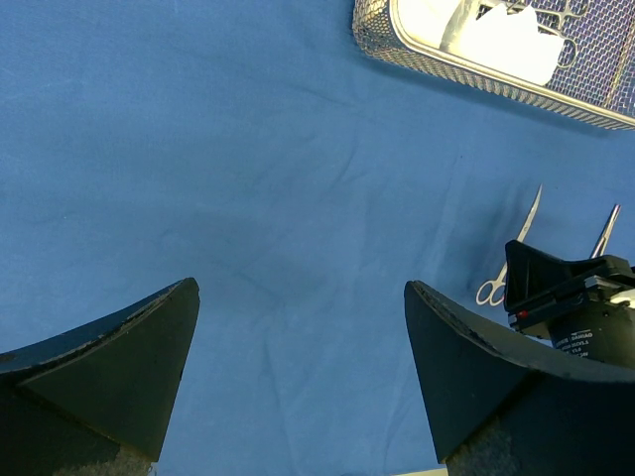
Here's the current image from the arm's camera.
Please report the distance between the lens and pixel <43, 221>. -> Estimated at 261 mm.
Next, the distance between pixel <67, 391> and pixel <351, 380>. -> ~356 mm
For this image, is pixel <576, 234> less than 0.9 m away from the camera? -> yes
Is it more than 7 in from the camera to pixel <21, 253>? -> yes
